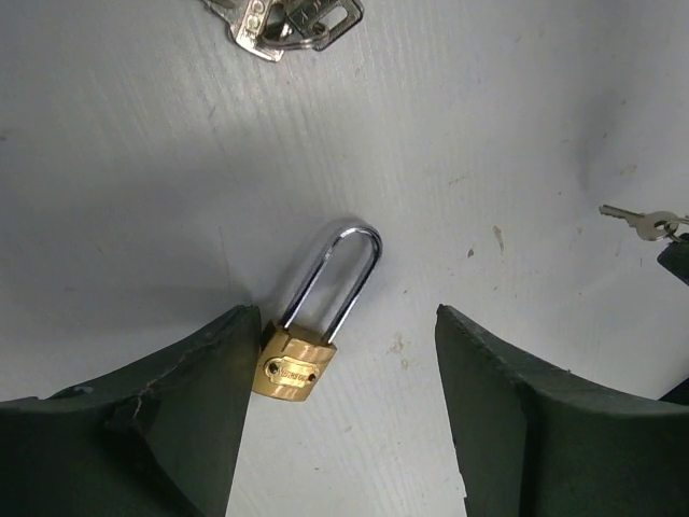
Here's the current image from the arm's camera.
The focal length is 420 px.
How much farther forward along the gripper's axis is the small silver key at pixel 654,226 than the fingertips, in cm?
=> 4.5 cm
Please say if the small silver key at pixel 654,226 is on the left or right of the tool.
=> right
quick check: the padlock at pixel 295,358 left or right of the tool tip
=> left
